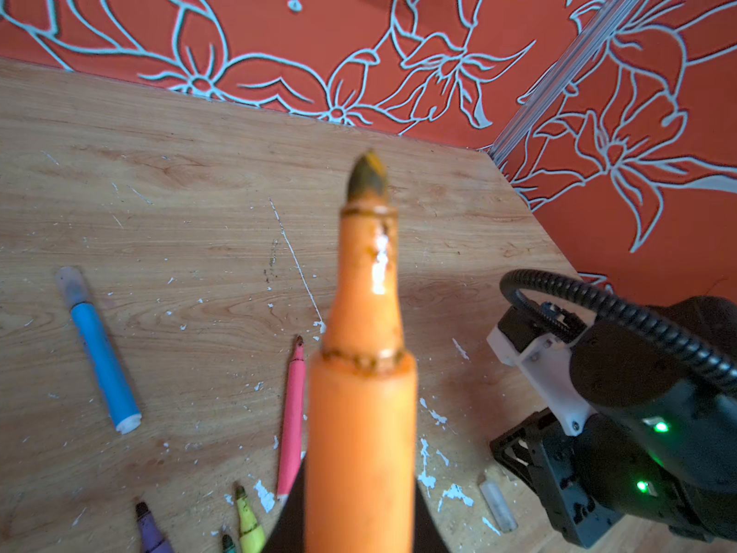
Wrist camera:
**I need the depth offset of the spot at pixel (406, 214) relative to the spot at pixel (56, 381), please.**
28.6cm.

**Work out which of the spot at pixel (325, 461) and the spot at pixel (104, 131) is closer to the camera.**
The spot at pixel (325, 461).

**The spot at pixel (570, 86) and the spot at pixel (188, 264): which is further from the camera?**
The spot at pixel (570, 86).

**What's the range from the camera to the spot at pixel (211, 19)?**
39.7cm.

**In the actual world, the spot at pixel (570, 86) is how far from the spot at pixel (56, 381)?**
93.1cm.

